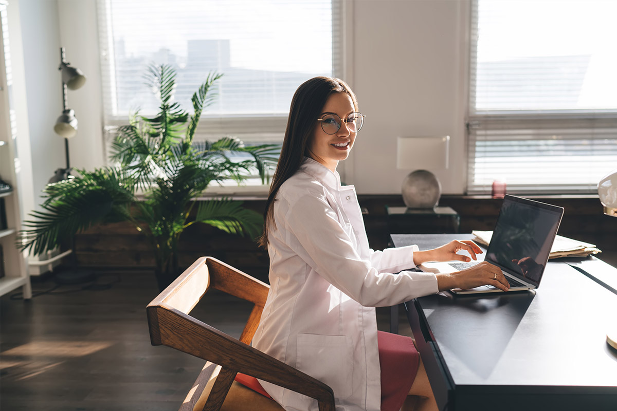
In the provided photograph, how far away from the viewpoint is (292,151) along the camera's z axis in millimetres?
1373

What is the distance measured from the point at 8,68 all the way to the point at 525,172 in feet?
13.3

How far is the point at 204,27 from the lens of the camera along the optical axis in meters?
4.09

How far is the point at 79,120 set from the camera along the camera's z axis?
419cm

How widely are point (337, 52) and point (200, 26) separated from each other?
46.2 inches

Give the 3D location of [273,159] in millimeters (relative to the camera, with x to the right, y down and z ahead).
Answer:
(-242, -324, 3383)

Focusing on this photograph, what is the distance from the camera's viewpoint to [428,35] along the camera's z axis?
13.0 feet

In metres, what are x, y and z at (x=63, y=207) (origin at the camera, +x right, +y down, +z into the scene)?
(-1.57, 0.01, 3.10)

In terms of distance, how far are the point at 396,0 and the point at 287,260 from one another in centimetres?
331

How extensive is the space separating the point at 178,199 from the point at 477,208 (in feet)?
7.89

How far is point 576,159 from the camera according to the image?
409cm

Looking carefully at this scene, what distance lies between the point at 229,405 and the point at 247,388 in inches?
3.1

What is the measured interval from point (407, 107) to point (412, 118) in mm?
102

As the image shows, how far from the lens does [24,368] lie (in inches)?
99.6

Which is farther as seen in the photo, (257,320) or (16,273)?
(16,273)

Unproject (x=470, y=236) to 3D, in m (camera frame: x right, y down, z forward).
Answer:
(0.70, 0.13, 2.09)

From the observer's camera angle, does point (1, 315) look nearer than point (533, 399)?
No

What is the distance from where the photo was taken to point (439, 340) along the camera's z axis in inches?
41.3

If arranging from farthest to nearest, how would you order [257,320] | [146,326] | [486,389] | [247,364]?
[146,326], [257,320], [247,364], [486,389]

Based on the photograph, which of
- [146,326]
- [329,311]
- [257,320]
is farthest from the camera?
[146,326]

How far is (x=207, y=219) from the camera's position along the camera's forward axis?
11.2 feet

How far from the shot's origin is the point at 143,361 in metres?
2.61

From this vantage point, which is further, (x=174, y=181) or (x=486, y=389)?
(x=174, y=181)
